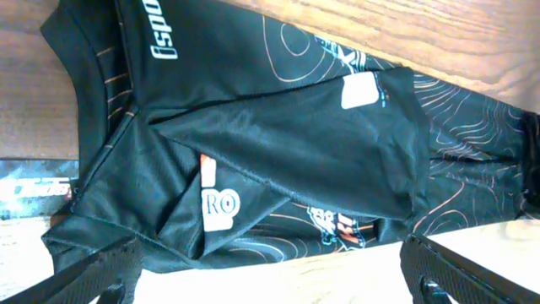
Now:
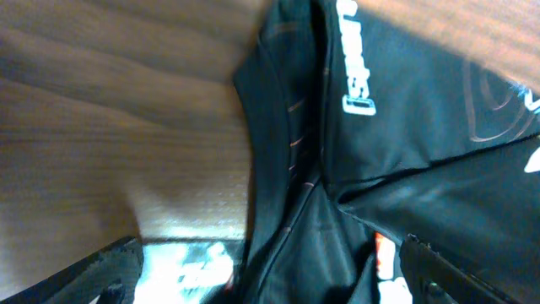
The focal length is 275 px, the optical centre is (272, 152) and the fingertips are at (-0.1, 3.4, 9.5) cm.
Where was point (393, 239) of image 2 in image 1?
[213, 156]
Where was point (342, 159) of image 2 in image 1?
[150, 90]
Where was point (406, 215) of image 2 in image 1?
[224, 137]
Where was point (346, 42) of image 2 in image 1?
[149, 3]
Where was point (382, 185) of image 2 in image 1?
[192, 111]
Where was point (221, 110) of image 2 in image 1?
[41, 57]
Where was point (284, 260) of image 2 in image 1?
[108, 170]
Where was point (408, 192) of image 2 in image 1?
[220, 118]
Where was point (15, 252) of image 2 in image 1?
out of view
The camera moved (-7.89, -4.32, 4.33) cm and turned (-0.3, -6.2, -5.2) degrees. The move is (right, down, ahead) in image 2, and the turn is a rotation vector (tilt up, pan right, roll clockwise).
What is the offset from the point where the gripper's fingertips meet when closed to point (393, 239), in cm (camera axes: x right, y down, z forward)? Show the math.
Match in image 1: (213, 156)
Lens distortion: small
Without the rotation = (213, 156) rotated by (0.3, 6.2, 5.2) degrees = (243, 151)
Parallax in x = 243 − 393 = -150 px
Pixels from centre = 243 − 272 = -29 px
Depth = (focal length × move right − pixels from centre × move ahead) / parallax = (275 × (-7.89) − (-29) × 4.33) / (-150) = (-2169.75 − (-125.57)) / (-150) = -2044.18 / (-150) = 13.6 cm
Right of the camera = (x − centre x) × depth / focal length = (393 − 272) × 13.6 / 275 = 6.0 cm
Down from the camera = (y − centre y) × depth / focal length = (239 − 152) × 13.6 / 275 = 4.3 cm
Offset = (right, down, depth) − fingertips = (6.0, 4.3, 13.6) − (-0.1, 3.4, 9.5) = (6.1, 0.9, 4.1) cm
Would the fingertips close on that exact spot? no
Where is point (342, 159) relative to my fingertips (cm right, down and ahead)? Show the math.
Match in image 1: (150, 90)
Lens distortion: small
Without the rotation = (150, 90) rotated by (0.3, 6.2, 5.2) degrees = (190, 82)
Parallax in x = 190 − 342 = -152 px
Pixels from centre = 190 − 272 = -82 px
Depth = (focal length × move right − pixels from centre × move ahead) / parallax = (275 × (-7.89) − (-82) × 4.33) / (-152) = (-2169.75 − (-355.06)) / (-152) = -1814.69 / (-152) = 11.9 cm
Right of the camera = (x − centre x) × depth / focal length = (342 − 272) × 11.9 / 275 = 3.0 cm
Down from the camera = (y − centre y) × depth / focal length = (159 − 152) × 11.9 / 275 = 0.3 cm
Offset = (right, down, depth) − fingertips = (3.0, 0.3, 11.9) − (-0.1, 3.4, 9.5) = (3.1, -3.1, 2.4) cm
Would the fingertips close on that exact spot? no
